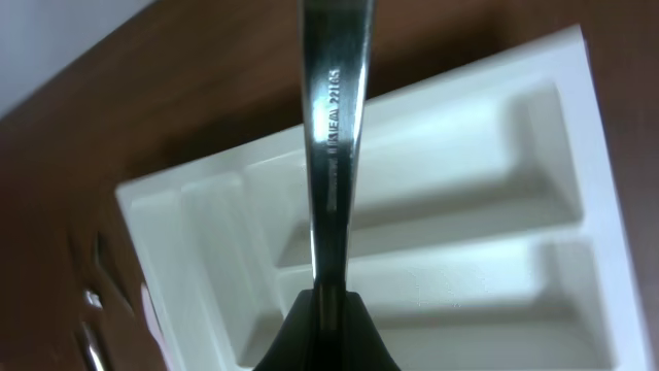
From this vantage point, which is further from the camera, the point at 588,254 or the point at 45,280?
the point at 45,280

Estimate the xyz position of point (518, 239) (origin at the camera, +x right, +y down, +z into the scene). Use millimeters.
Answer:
(135, 39, 233)

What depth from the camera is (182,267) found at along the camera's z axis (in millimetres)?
371

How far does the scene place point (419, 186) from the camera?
29.4 centimetres

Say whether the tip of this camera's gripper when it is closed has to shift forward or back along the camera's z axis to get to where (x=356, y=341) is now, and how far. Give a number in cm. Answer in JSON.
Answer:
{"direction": "back", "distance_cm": 3.1}

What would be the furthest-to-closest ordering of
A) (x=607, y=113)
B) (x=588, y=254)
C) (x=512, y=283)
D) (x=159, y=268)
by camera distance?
(x=159, y=268), (x=512, y=283), (x=607, y=113), (x=588, y=254)

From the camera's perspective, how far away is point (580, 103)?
20.4 centimetres

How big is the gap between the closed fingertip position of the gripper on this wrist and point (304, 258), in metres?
0.221

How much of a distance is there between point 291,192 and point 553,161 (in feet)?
0.717

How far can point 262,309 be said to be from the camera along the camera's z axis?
0.380m

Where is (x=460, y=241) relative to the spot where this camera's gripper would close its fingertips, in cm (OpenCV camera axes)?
(10.2, 0.9, 15.7)

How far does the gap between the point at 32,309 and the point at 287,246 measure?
22.54 inches

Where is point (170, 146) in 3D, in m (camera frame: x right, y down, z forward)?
(-0.189, -0.045, 0.403)

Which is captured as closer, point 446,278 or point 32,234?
point 446,278

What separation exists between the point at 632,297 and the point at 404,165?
0.175 metres

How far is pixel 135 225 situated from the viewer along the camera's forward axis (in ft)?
1.232

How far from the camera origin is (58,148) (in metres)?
0.489

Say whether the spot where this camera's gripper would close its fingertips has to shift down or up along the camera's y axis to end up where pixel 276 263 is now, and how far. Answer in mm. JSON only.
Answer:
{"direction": "down", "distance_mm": 42}

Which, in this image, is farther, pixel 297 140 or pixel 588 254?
pixel 297 140

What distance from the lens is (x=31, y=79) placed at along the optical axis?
0.470 m

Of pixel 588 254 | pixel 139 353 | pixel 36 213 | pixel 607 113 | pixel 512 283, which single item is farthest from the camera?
pixel 36 213

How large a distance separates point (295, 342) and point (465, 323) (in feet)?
0.922

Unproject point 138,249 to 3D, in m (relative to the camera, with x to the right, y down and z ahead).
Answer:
(-0.214, 0.075, 0.379)

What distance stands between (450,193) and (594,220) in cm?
10.0

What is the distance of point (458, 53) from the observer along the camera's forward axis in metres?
0.267

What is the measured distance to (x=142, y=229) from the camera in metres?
0.374

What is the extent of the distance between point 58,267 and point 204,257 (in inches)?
13.79
